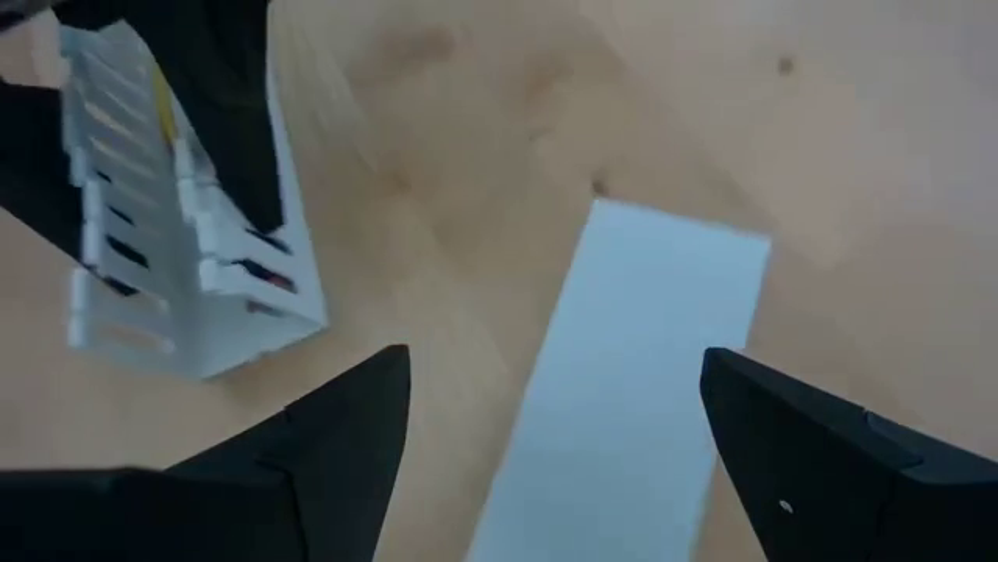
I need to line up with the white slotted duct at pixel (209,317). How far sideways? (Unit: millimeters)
117 left
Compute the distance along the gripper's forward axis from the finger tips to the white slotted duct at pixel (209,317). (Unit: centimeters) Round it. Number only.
7
